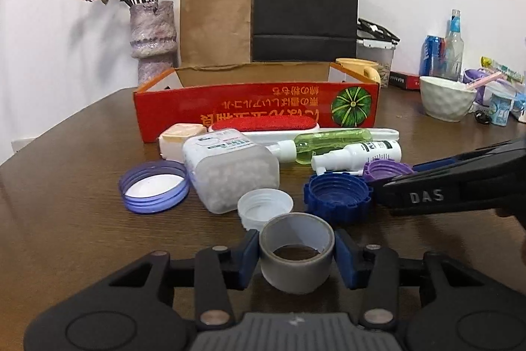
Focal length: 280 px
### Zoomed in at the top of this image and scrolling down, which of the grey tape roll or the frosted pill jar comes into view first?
the frosted pill jar

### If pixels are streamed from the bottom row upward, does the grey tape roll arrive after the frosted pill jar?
no

